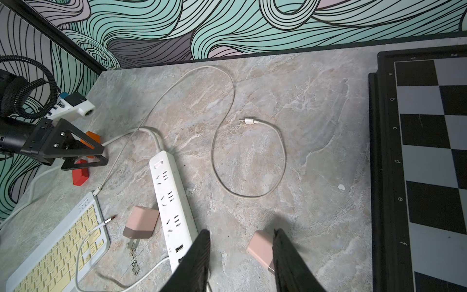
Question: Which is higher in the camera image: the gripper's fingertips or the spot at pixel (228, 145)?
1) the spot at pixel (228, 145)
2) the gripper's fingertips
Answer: 1

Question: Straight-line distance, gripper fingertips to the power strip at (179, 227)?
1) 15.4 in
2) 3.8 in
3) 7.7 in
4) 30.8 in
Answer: 3

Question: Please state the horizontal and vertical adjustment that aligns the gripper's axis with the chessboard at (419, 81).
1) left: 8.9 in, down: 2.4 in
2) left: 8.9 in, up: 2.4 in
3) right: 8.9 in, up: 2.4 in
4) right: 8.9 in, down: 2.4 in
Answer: 3

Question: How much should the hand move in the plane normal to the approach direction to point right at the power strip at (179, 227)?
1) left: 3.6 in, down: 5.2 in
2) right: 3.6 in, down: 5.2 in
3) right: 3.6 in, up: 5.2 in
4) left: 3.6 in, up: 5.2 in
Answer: 1

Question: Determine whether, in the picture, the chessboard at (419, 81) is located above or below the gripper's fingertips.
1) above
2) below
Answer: 1

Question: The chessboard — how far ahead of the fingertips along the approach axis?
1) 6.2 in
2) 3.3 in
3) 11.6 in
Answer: 1

